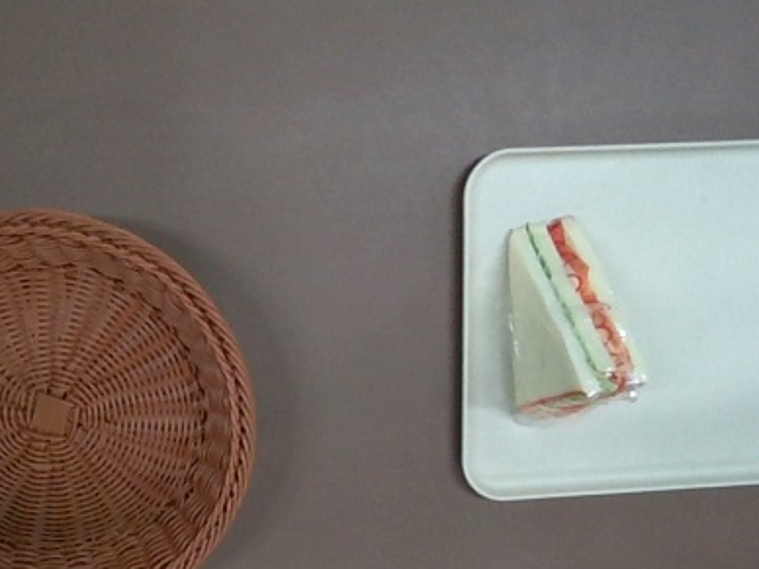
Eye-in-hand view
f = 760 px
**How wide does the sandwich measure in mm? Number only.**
80

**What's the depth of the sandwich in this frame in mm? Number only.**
500

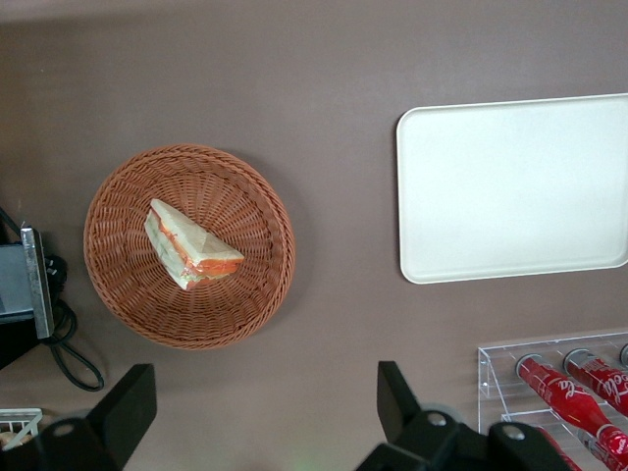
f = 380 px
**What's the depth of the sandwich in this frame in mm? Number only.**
461

